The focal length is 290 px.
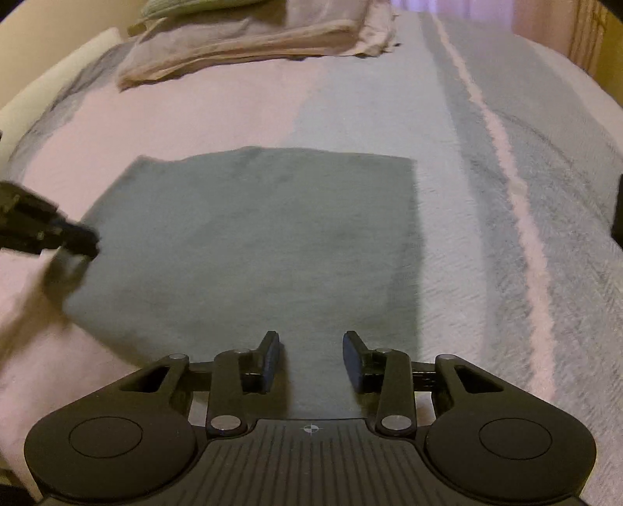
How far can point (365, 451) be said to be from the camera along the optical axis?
5.0cm

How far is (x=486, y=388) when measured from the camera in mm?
68

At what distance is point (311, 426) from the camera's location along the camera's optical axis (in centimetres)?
5.9

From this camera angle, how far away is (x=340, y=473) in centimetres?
4.5

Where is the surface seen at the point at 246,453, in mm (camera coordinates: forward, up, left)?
(49, -37, 14)

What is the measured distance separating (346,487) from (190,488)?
1.10 inches

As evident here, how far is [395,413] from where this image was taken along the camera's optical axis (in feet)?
0.20

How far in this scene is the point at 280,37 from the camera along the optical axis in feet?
1.51

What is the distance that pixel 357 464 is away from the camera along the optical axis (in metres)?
0.05

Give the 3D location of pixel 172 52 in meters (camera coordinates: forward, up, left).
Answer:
(0.516, 0.563, 0.363)

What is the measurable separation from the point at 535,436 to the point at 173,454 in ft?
0.26

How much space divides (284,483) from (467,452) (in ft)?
0.12

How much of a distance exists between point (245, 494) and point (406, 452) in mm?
33

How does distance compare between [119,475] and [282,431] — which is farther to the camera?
[282,431]

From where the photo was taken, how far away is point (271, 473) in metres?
0.04

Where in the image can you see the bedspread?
(526,164)
